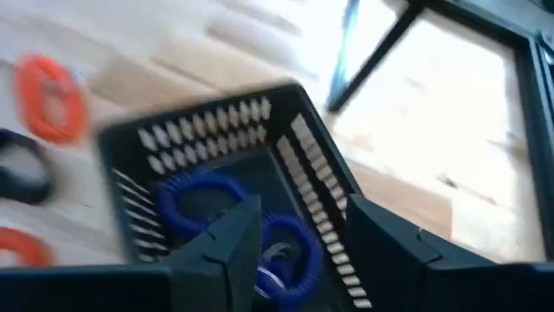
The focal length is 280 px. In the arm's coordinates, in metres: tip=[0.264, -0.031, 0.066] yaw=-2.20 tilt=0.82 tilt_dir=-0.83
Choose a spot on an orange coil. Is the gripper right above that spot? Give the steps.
Orange coil: pixel (39, 72)
Going straight down, the gripper lands at: (273, 236)
Offset right in the image ≈ -0.159 m
Offset up in the image ≈ 0.096 m
Image right, in the arm's axes = (cos(yaw), sin(yaw)) = (cos(-2.20), sin(-2.20)) = (-0.589, -0.808)
Image up, in the arm's axes = (-sin(yaw), cos(yaw)) = (0.808, -0.589)
Move = offset right × image right + offset up × image up = -0.159 × (-0.589, -0.808) + 0.096 × (0.808, -0.589) = (0.171, 0.072) m
Target = tip + move = (0.264, -0.031) + (0.171, 0.072) = (0.435, 0.041) m
Distance to move = √(0.171² + 0.072²) = 0.186 m
Lined up (within 0.02 m)? 0.186 ≥ 0.02, so no
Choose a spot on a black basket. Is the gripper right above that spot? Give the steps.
Black basket: pixel (253, 134)
Going straight down, the gripper lands at: (273, 236)
Offset right in the image ≈ -0.018 m
Offset up in the image ≈ 0.064 m
Image right, in the arm's axes = (cos(yaw), sin(yaw)) = (cos(-2.20), sin(-2.20)) = (-0.589, -0.808)
Image up, in the arm's axes = (-sin(yaw), cos(yaw)) = (0.808, -0.589)
Move = offset right × image right + offset up × image up = -0.018 × (-0.589, -0.808) + 0.064 × (0.808, -0.589) = (0.062, -0.023) m
Target = tip + move = (0.264, -0.031) + (0.062, -0.023) = (0.326, -0.054) m
Distance to move = √(0.062² + (-0.023)²) = 0.066 m
Lined up (within 0.02 m)? 0.066 ≥ 0.02, so no
